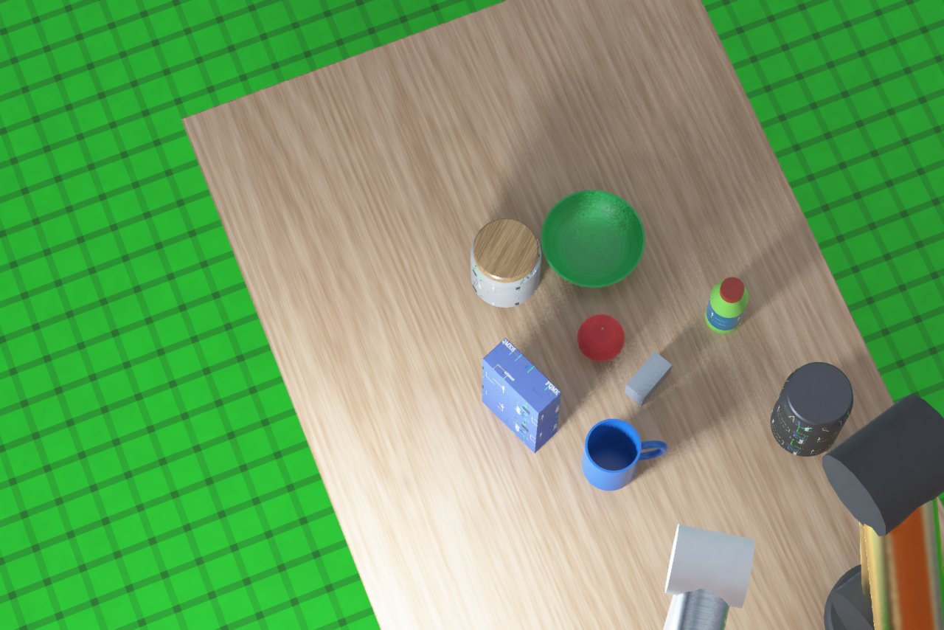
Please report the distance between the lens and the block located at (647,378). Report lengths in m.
About 2.89 metres.
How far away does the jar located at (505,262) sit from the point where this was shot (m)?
2.87 metres from the camera.
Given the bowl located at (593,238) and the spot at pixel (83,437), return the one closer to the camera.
The bowl located at (593,238), I think.
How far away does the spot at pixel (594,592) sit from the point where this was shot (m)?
Depth: 2.85 metres.
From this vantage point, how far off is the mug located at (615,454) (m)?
Roughly 2.90 metres from the viewpoint.
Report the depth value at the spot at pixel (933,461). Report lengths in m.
2.37 metres.
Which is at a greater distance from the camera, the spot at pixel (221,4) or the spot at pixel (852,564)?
The spot at pixel (221,4) is the farther one.
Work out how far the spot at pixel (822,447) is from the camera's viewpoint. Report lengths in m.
2.86 metres.
